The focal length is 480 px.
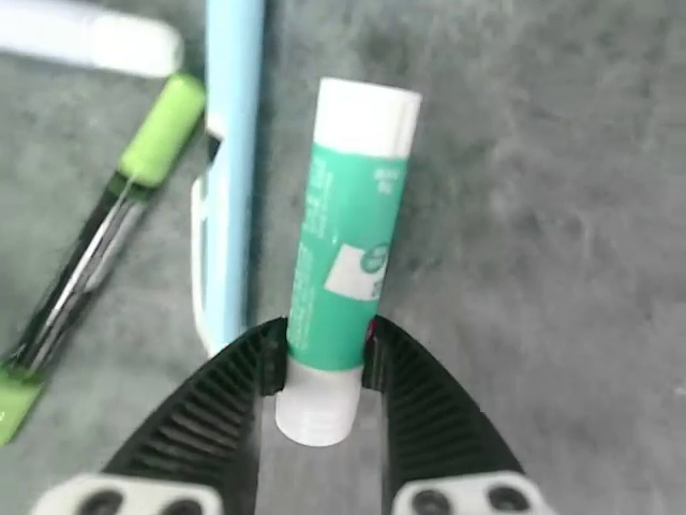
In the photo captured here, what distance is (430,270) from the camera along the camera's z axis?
5.20 inches

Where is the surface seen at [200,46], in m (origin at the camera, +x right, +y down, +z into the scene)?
(-0.035, -0.049, 0.113)

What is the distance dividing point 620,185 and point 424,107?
0.053 m

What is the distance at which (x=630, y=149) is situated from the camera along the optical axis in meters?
0.118

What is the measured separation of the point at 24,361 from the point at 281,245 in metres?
0.082

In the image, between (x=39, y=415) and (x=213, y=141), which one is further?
(x=39, y=415)

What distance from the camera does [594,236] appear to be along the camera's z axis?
0.127 metres

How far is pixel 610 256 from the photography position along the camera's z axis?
12.9 centimetres

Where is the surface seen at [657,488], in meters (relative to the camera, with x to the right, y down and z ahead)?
(0.101, 0.076, 0.159)

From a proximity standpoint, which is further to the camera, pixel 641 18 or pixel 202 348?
pixel 202 348

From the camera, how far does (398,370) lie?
0.109 meters

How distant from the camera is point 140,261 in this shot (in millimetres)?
134

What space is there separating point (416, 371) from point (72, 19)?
0.112 meters

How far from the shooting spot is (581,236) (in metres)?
0.127

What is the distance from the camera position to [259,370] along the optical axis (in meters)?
0.109

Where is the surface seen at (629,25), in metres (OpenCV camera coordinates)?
(0.062, -0.052, 0.108)

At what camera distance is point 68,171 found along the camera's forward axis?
4.92 inches

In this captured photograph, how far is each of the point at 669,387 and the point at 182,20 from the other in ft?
0.544

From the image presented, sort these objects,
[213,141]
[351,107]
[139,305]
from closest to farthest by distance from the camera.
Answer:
1. [351,107]
2. [213,141]
3. [139,305]

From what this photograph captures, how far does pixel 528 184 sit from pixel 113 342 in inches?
4.94

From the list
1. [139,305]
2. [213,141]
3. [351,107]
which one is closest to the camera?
[351,107]

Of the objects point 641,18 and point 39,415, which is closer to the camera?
point 641,18

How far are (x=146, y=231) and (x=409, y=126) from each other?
7.7 centimetres
